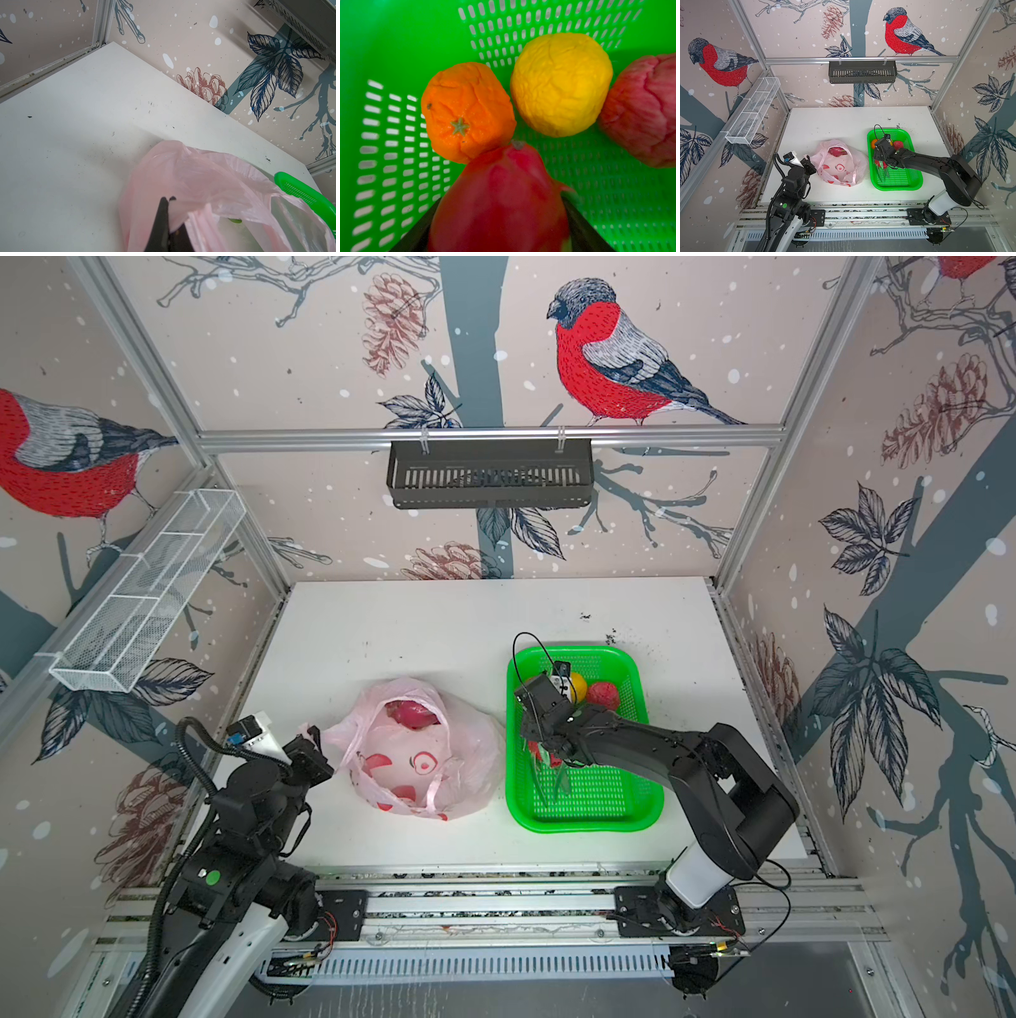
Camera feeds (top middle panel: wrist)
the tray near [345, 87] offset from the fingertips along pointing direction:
1.2 cm
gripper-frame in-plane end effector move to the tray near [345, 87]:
Left: 8.0 cm, then up: 7.0 cm
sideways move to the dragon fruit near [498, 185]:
Left: 0.1 cm
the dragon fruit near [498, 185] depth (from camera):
6.3 cm
